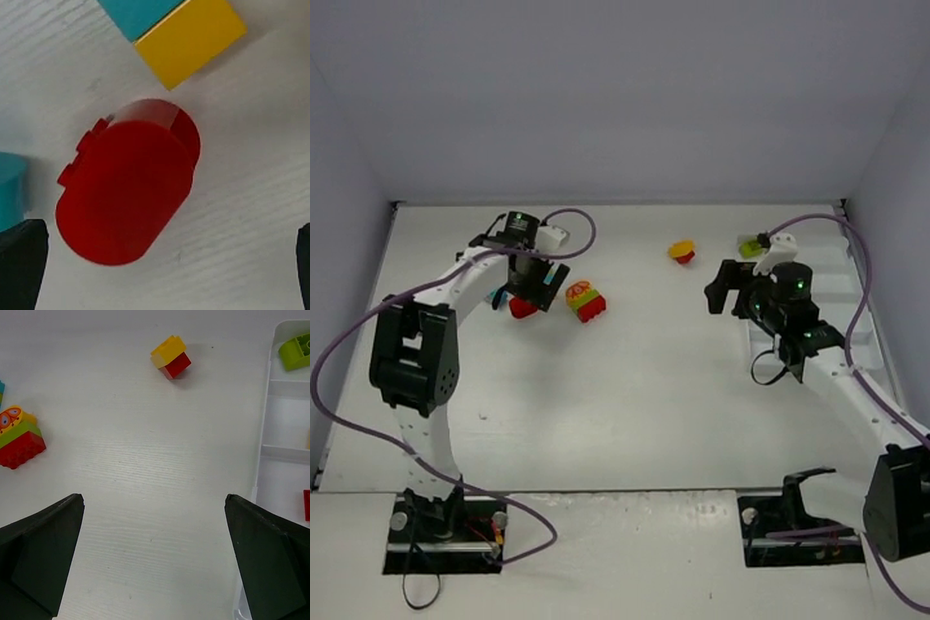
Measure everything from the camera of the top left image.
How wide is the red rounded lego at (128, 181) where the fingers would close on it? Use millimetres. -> Approximately 43 mm.
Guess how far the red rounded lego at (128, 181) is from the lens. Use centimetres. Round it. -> The camera is 16 cm from the red rounded lego at (128, 181).
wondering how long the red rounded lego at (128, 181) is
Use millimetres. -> Around 67 mm long.
